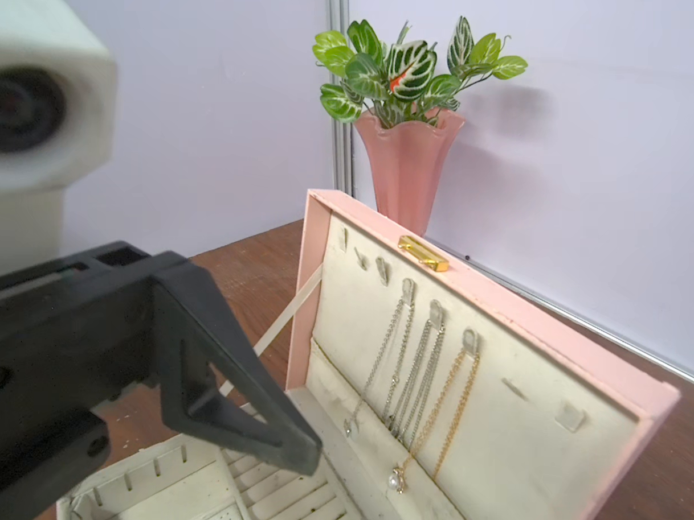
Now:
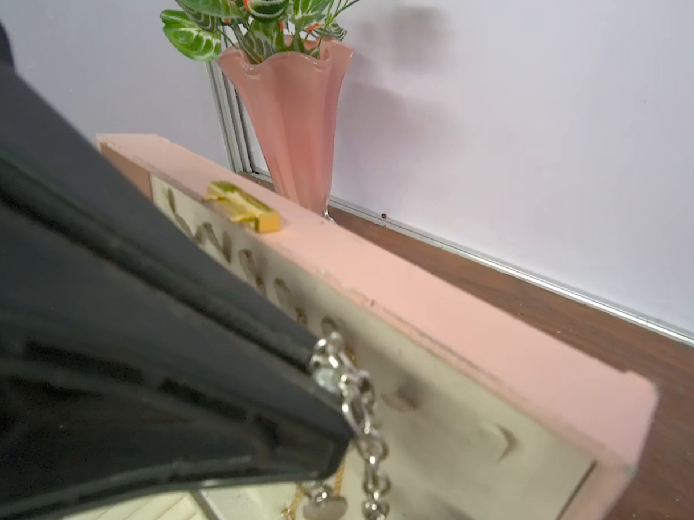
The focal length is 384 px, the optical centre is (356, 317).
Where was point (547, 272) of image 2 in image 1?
[624, 330]
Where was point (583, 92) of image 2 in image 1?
[674, 174]
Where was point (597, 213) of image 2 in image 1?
[679, 282]
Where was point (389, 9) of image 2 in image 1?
[499, 87]
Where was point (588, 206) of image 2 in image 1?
[670, 275]
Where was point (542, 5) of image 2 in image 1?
[641, 98]
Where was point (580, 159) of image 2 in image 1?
[666, 232]
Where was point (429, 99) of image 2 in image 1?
[526, 164]
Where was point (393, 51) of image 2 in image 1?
[498, 120]
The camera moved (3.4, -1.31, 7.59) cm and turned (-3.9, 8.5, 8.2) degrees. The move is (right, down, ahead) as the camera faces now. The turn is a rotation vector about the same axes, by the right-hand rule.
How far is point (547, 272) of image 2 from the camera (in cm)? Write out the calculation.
Match in image 1: (624, 330)
Lens distortion: small
With the camera's turn undone = (624, 330) rotated by (3.9, -8.5, -8.2) degrees = (545, 273)
Parallax in x = 545 − 547 = -2 px, too small to triangulate
Depth ≈ 49.7 cm
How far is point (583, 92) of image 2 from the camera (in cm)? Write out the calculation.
Match in image 1: (674, 174)
Lens distortion: small, but non-square pixels can throw off triangulation
Depth ≈ 38.6 cm
